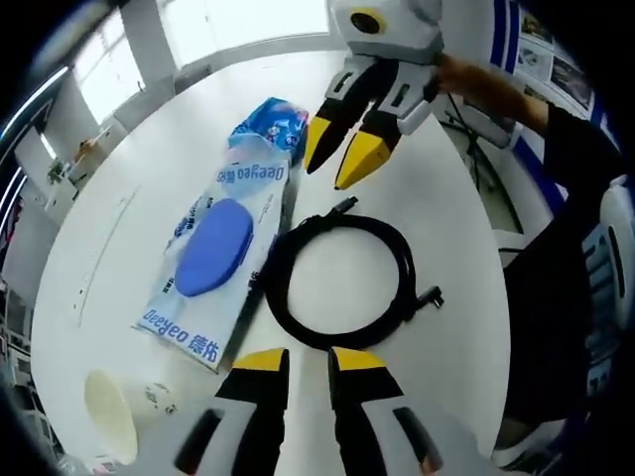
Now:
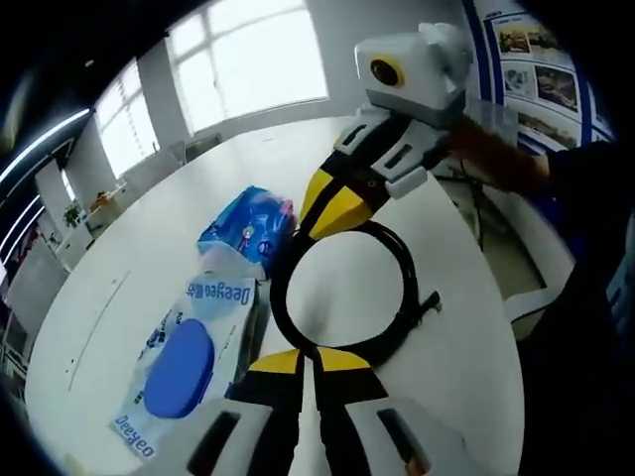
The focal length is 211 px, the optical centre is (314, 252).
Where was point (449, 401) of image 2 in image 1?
[448, 265]
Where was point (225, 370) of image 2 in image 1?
[267, 231]
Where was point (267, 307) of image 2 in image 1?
[294, 190]
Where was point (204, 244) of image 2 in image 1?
[236, 137]
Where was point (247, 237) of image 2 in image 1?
[273, 134]
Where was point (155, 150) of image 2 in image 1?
[140, 88]
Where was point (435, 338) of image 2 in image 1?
[432, 217]
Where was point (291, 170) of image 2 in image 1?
[298, 91]
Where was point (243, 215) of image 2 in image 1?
[268, 117]
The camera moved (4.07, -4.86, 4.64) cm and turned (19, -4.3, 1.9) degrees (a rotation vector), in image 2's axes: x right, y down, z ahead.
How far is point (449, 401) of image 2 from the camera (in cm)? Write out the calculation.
Match in image 1: (448, 265)
Lens distortion: too large to triangulate
Estimated depth ≈ 10.0 cm
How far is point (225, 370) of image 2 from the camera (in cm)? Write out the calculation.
Match in image 1: (267, 231)
Lens distortion: too large to triangulate
Estimated depth ≈ 13.3 cm
